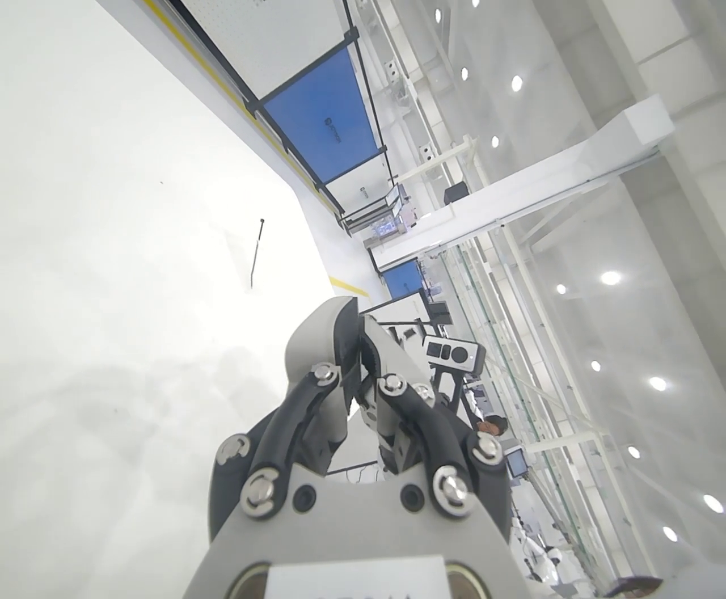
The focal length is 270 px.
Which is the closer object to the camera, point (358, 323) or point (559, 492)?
point (358, 323)

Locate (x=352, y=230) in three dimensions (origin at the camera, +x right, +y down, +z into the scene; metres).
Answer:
(-0.100, -1.371, 4.003)

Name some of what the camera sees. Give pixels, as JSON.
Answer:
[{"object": "zip tie", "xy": [256, 254]}]

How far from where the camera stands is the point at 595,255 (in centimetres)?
327.2

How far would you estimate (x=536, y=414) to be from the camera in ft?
15.552

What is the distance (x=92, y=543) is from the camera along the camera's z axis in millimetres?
130

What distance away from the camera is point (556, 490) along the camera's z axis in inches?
180.44

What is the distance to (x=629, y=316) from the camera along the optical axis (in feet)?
10.061

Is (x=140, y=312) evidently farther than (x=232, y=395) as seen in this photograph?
No

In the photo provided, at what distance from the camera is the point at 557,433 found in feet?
14.912

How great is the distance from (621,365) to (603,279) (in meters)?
1.181

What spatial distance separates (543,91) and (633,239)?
2018mm

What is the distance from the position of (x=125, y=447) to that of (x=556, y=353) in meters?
5.525

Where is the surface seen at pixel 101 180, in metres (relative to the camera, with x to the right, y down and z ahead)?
(-0.215, -0.114, 0.209)

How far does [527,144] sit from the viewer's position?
3.456m

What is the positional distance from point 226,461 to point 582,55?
429.4cm

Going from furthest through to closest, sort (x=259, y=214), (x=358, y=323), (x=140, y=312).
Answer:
(x=259, y=214)
(x=140, y=312)
(x=358, y=323)

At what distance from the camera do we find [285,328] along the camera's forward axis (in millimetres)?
392
